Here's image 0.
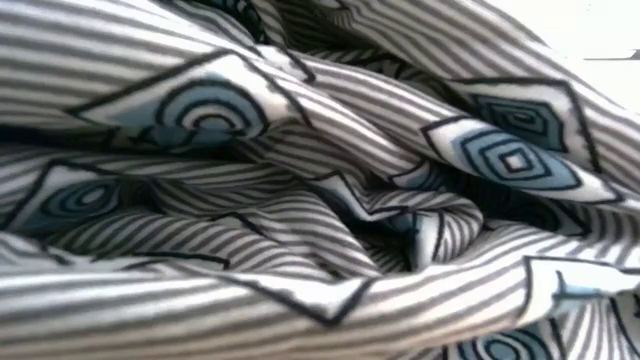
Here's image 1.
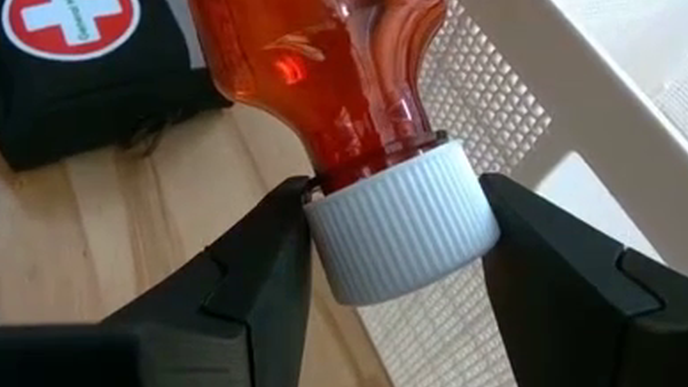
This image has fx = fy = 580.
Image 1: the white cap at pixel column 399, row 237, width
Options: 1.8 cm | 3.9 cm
1.8 cm
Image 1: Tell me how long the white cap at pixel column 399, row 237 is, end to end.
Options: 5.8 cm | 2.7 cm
2.7 cm
